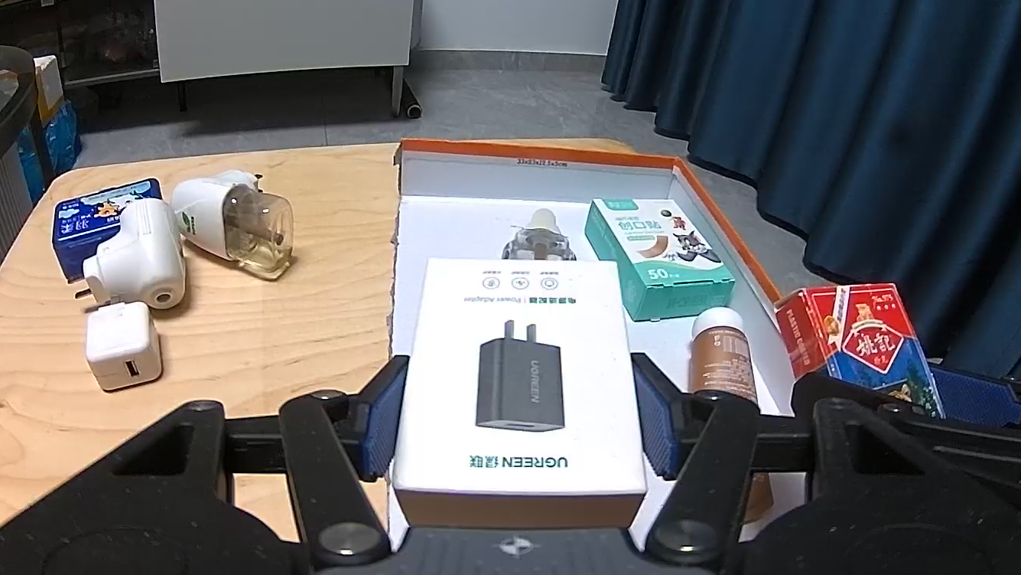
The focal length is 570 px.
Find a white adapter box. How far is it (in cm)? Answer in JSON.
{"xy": [518, 380], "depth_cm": 13.3}
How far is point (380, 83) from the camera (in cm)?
164.4
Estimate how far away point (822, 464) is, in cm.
7.3
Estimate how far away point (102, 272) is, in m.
0.273
